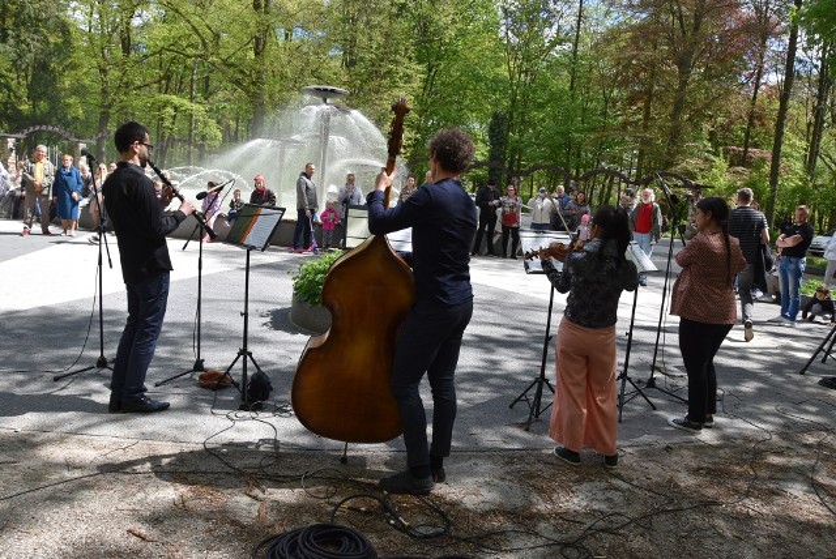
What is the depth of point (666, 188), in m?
5.969
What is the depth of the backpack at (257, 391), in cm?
531.6
